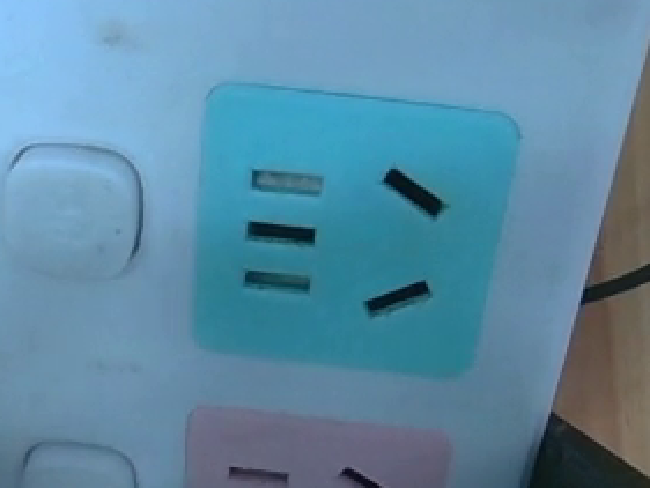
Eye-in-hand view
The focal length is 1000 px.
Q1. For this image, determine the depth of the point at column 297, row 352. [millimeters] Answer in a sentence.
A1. From the lens, the point at column 297, row 352 is about 111 millimeters away.

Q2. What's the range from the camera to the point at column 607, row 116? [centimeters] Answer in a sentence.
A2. The estimated depth of the point at column 607, row 116 from the camera is 9.9 centimeters.

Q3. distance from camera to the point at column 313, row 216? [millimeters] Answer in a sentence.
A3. From the viewpoint of this photo, the point at column 313, row 216 is 103 millimeters away.

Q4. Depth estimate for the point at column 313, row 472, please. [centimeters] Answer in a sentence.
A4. From where the picture was taken, the point at column 313, row 472 is about 11.8 centimeters away.

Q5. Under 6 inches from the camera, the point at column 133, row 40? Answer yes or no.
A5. yes

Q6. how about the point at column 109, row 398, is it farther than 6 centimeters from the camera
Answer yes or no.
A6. yes

